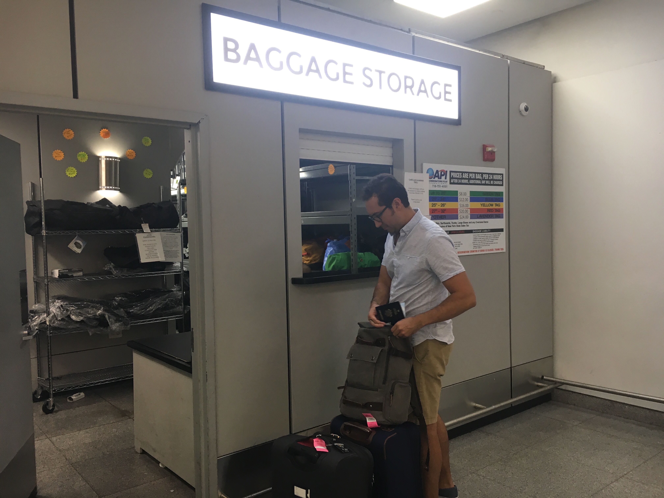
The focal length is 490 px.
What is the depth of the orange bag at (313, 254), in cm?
294.5
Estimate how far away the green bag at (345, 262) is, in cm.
282.6
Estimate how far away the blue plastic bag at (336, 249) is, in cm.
293.0
